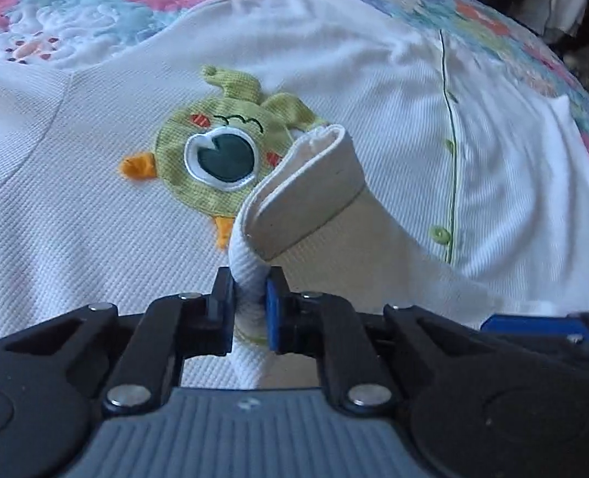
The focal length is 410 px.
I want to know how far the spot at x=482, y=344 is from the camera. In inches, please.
3.1
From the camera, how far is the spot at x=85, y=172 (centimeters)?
21.0
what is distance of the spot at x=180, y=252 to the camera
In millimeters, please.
206
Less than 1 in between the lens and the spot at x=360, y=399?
nope
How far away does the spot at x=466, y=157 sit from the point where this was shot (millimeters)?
340
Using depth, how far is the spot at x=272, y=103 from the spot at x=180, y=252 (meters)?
0.142
